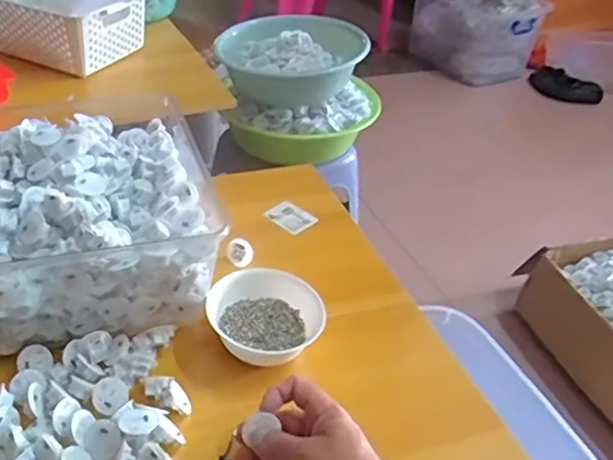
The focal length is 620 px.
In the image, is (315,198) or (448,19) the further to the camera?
(448,19)

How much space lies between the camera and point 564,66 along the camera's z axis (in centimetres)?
206.5

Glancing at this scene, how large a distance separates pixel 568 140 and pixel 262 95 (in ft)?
4.008

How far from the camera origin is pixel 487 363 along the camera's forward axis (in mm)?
1024

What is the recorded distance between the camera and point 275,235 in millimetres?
802

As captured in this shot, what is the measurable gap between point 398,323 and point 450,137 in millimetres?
1494

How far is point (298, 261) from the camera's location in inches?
30.47

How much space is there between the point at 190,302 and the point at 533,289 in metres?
0.919

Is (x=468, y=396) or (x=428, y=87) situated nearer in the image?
(x=468, y=396)

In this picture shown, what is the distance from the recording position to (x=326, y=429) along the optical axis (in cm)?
50.5

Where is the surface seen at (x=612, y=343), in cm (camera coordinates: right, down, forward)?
(49.8, 18.7, 114.8)

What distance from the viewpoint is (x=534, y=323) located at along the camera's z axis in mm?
1313

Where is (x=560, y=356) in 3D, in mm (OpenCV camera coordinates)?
(450, 228, 1241)

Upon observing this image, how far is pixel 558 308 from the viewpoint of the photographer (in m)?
1.253

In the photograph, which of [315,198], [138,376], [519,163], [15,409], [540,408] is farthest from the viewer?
[519,163]

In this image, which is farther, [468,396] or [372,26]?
[372,26]

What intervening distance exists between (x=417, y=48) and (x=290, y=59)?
123.8cm

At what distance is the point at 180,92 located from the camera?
1.029m

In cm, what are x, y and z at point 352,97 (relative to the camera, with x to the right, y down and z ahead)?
(8.5, -26.4, 125.9)

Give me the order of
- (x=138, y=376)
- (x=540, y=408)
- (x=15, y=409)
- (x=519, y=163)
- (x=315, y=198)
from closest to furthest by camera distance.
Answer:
(x=15, y=409)
(x=138, y=376)
(x=315, y=198)
(x=540, y=408)
(x=519, y=163)

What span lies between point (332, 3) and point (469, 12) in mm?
699

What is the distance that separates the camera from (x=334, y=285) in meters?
0.742

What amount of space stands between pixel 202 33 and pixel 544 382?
1147mm
